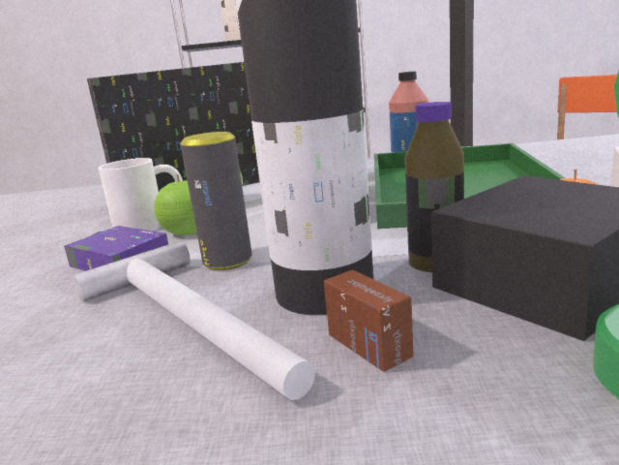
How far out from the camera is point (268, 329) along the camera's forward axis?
1.297 feet

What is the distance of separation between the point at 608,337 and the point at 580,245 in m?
0.063

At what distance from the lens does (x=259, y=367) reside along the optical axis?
12.53 inches

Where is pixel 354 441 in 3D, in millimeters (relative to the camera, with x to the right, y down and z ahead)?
(24, 113, 274)

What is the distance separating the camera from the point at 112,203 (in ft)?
2.132

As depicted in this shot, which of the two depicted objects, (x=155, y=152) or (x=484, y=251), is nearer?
(x=484, y=251)

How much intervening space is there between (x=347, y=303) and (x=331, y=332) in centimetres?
4.1

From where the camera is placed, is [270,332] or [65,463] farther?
[270,332]

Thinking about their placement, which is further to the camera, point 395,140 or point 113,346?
point 395,140

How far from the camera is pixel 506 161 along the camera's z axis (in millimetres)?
826

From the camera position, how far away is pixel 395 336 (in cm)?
32.6

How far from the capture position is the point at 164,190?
2.015 ft

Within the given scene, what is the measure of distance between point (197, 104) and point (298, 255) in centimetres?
48.0

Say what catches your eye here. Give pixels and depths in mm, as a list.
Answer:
- can (217, 200): 489 mm
- box (112, 246): 542 mm

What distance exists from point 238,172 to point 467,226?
0.754 ft

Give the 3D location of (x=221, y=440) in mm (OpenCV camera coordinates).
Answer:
(-50, 117, 285)

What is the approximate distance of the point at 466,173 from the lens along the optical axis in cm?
77.5

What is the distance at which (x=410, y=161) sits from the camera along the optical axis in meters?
0.442
